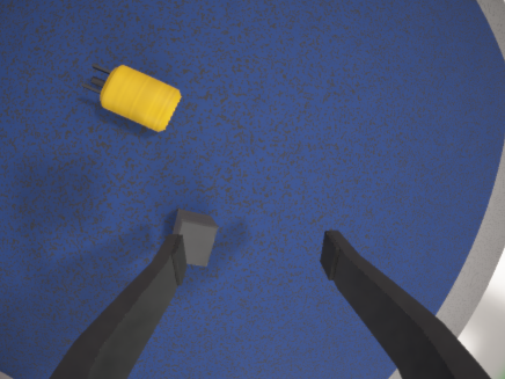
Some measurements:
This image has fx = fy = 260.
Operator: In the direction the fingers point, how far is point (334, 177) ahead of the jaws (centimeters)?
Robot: roughly 8.5 cm
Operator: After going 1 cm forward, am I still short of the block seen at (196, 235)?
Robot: yes
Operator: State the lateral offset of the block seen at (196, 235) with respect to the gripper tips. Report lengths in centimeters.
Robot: left 3.4 cm
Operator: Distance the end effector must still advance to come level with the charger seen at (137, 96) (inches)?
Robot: roughly 0.9 in
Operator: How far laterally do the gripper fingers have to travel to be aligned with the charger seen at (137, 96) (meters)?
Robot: left 0.061 m
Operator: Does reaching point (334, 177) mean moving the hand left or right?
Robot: right
